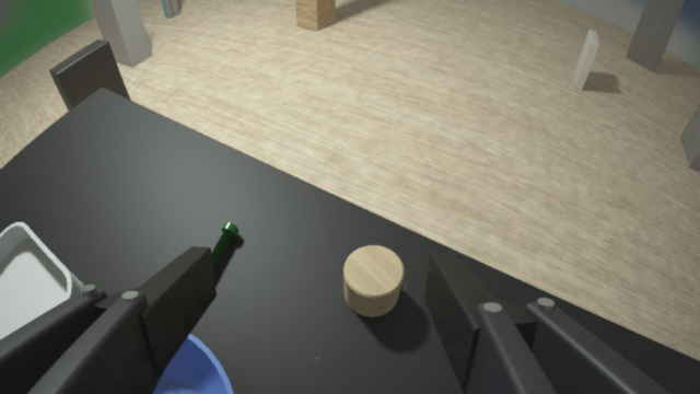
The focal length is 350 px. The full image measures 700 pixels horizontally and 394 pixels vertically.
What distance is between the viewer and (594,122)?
1.546 m

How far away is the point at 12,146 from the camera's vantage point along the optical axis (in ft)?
4.836

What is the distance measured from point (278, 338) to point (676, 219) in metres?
1.756

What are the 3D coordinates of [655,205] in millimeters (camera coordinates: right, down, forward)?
(1360, 36, 1165)

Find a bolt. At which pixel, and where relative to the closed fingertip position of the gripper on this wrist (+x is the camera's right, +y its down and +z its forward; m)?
(223, 241), offset (-0.081, 0.004, 0.124)

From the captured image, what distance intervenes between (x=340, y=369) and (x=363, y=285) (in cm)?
5.5

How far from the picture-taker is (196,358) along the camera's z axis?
0.581 feet

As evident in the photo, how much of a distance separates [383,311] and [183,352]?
0.126m

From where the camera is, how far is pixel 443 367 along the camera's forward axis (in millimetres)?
196

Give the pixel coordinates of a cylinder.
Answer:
[372,280]

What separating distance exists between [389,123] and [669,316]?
53.52 inches

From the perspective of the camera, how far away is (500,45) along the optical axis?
2.092 metres

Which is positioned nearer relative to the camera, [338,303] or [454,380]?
[454,380]

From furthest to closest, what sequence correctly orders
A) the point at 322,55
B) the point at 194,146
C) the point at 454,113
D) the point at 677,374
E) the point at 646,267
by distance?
the point at 322,55
the point at 454,113
the point at 646,267
the point at 194,146
the point at 677,374

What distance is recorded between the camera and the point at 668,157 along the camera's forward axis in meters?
1.390

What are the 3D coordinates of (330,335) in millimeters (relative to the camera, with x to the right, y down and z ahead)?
(-12, 87, 211)

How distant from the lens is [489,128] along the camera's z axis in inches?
57.53

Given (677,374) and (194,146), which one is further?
(194,146)

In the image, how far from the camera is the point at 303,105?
1.560 m
